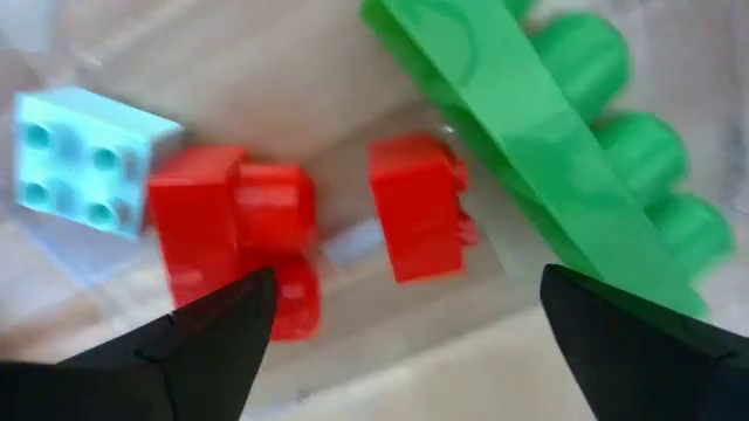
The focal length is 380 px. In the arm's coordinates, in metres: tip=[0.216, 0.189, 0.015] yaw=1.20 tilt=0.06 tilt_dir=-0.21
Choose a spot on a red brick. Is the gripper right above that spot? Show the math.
Red brick: pixel (412, 209)
Going straight down, the gripper lands at: (405, 236)
Offset right in the picture ≈ -0.001 m
Offset up in the picture ≈ 0.025 m
Picture right, in the arm's axes = (cos(yaw), sin(yaw)) = (cos(1.20), sin(1.20)) = (0.362, 0.932)
Picture up, in the arm's axes = (-sin(yaw), cos(yaw)) = (-0.932, 0.362)
Move = offset right × picture right + offset up × picture up = -0.001 × (0.362, 0.932) + 0.025 × (-0.932, 0.362) = (-0.024, 0.008) m
Goal = tip + move = (0.216, 0.189) + (-0.024, 0.008) = (0.192, 0.197) m
Distance to move = √((-0.024)² + 0.008²) = 0.025 m
Lined up (within 0.02 m)? 0.025 ≥ 0.02, so no
